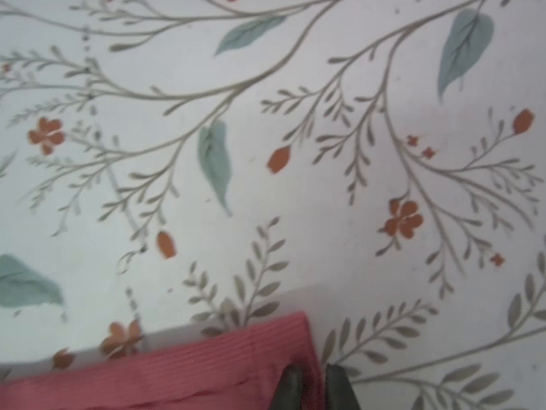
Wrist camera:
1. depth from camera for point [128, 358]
11.5 centimetres
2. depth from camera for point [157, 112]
12.3 centimetres
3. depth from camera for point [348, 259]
10.2 centimetres
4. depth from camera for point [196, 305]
11.3 centimetres
